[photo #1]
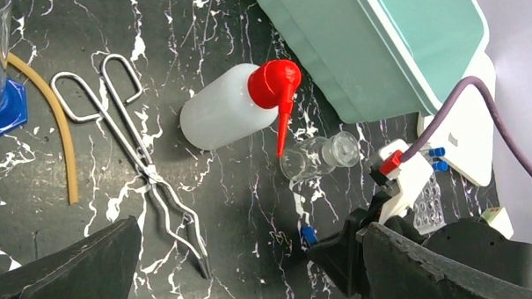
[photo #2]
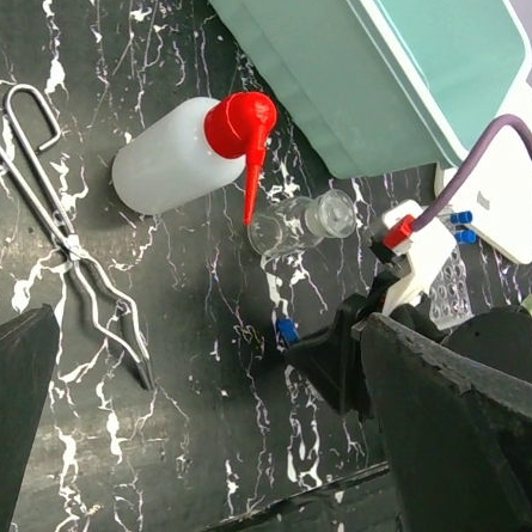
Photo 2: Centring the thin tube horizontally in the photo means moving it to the left.
